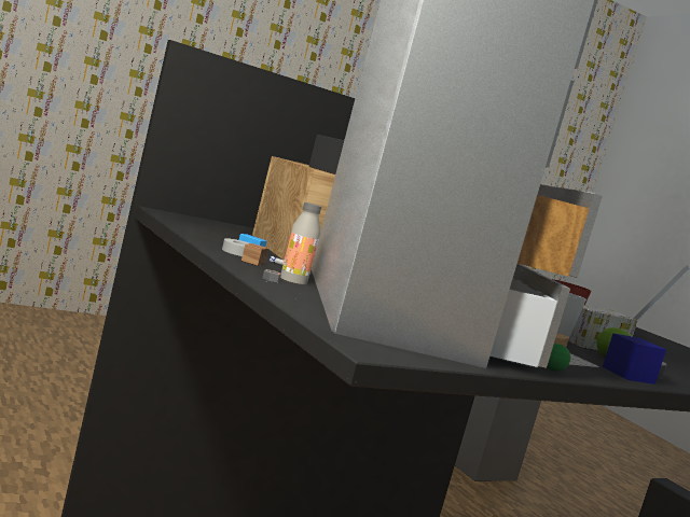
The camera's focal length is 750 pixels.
greater camera distance (the bottle seen at (302,246), the ball seen at (559,358)) = bottle
deeper object, point (551,223) vs point (322,231) = point (322,231)
sensor-to-block seen at (254,254) distance (m) = 1.31
the cube seen at (634,359) observed depth (m) = 1.16
